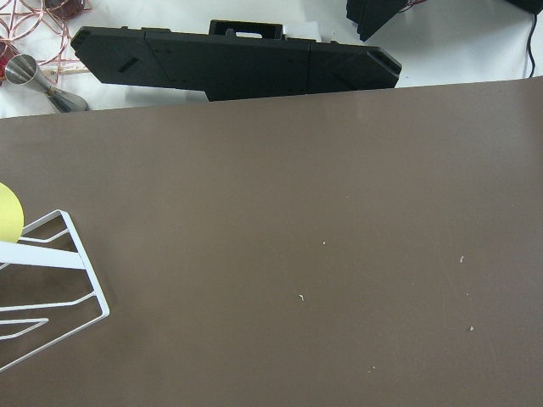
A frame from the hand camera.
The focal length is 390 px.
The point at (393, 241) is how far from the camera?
43.0 cm.

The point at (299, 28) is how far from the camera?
58.5 cm.

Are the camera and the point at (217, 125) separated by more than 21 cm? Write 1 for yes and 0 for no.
1

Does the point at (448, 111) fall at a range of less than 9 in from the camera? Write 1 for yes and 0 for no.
0

